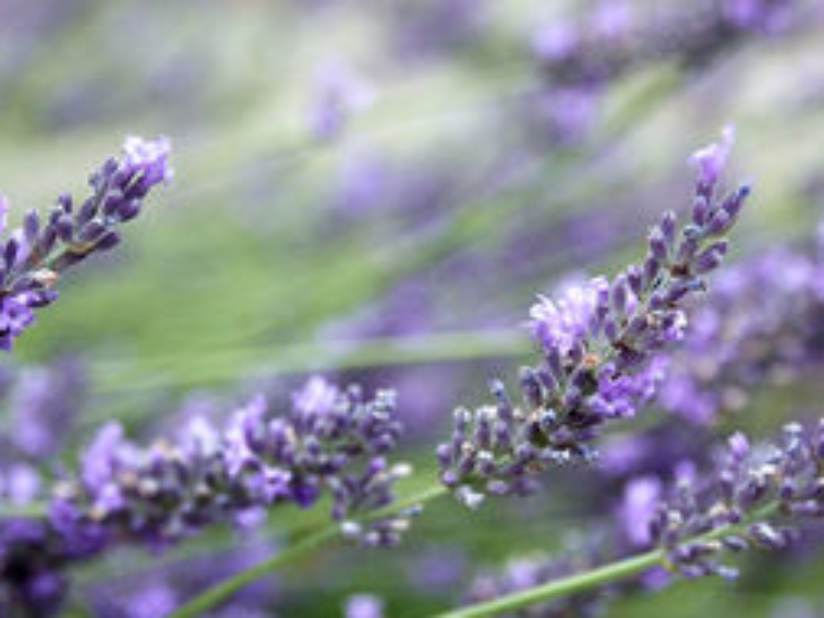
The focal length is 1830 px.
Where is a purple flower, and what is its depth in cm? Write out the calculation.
Position in the image: (593, 354)
Opposite edges: (462, 498), (743, 188)
Apparent span = sqrt((743 - 462)**2 + (498 - 188)**2) = 418 px
Real span ~ 5.5 cm
Depth = focal length * real span / apparent span = 1830 * 5.5 / 418 = 24.1 cm
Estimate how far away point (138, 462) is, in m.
0.28
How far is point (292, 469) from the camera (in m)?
0.27
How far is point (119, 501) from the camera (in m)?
0.28
